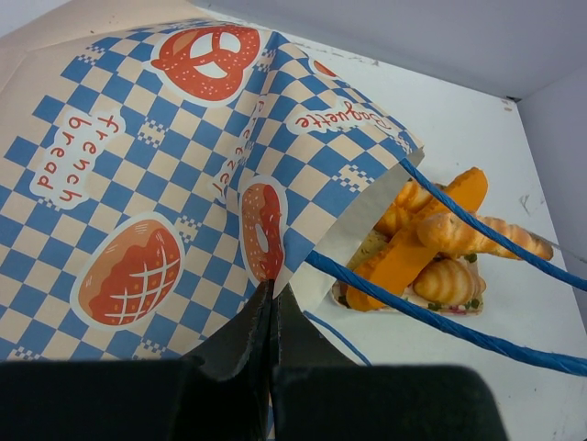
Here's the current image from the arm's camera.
The camera sees the surface at (193, 299) at a depth of 18.0 cm.
From the viewpoint of this photo, the surface at (348, 309) is 46.1 cm away.
Out of the surface at (382, 411) and the surface at (36, 133), the one further from the camera is the surface at (36, 133).
The distance from the camera to the surface at (393, 333) is 48.6 cm.
In the real scene, the surface at (348, 309) and the surface at (193, 299) are separated by 31.3 cm, point to point.
The camera sees the surface at (300, 229) at a depth of 13.9 cm.
Measured from the camera, the surface at (249, 158) is 17.0 cm away.
